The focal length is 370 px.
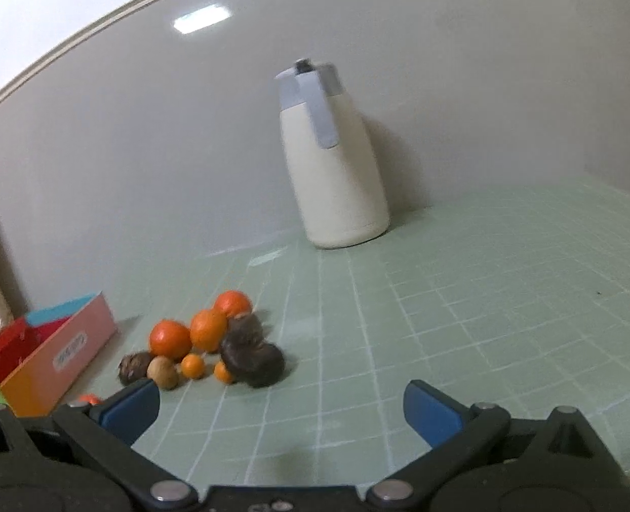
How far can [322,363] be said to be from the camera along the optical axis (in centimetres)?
26.6

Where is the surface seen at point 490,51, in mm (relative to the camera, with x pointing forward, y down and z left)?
(548, -368, -317)

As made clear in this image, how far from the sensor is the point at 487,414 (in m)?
0.081

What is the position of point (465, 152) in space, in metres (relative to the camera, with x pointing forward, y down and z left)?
(0.602, -0.182, -0.262)

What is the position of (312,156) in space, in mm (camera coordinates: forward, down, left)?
(491, -132, 2)

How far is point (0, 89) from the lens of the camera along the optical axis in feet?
1.901

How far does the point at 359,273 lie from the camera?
0.423 m

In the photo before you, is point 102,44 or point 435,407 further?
point 102,44

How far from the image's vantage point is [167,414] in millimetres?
245

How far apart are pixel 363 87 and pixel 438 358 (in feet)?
1.614

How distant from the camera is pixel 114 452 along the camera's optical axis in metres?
0.060

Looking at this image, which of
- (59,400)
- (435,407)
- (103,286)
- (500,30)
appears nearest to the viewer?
(435,407)

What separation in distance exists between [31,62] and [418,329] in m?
0.905

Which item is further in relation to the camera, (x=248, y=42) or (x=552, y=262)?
(x=248, y=42)

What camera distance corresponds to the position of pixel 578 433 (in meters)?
0.066

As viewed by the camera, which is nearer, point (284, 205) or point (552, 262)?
point (552, 262)

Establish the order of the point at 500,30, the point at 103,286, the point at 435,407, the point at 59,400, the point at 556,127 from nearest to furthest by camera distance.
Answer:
the point at 435,407
the point at 59,400
the point at 500,30
the point at 556,127
the point at 103,286

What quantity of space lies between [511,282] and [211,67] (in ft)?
1.856

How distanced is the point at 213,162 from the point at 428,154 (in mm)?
369

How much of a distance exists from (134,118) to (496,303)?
649 mm

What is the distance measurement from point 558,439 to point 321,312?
28.8 centimetres

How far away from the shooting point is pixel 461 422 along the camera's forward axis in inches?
3.45

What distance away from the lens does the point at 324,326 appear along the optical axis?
1.059 ft
